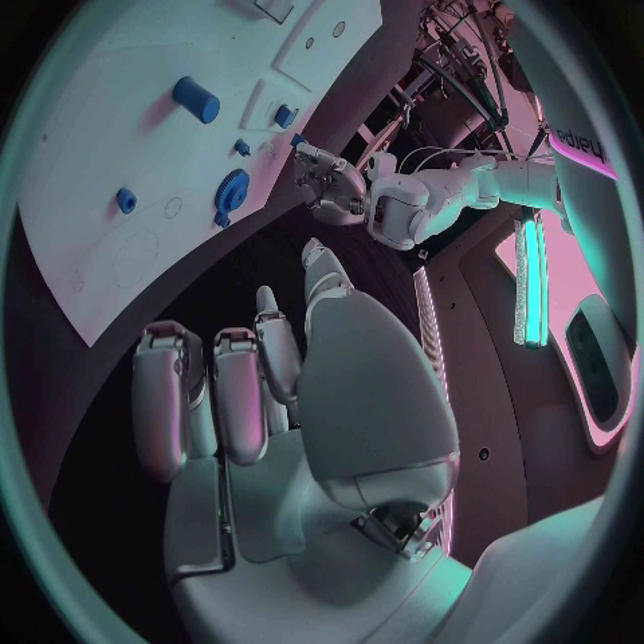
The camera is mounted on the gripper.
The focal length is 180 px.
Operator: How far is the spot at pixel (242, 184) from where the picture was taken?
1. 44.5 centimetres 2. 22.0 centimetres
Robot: 2.
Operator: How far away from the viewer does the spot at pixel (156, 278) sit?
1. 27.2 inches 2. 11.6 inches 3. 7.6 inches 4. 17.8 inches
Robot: 3.
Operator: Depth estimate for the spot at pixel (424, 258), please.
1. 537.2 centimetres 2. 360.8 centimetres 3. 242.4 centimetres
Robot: 3.
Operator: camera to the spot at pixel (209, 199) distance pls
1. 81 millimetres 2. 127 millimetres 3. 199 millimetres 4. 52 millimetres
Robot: 3.
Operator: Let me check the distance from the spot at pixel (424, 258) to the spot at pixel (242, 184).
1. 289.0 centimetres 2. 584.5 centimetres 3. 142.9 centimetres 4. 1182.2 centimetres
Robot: 1.
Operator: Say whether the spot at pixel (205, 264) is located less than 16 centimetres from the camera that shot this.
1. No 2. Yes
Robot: 1.
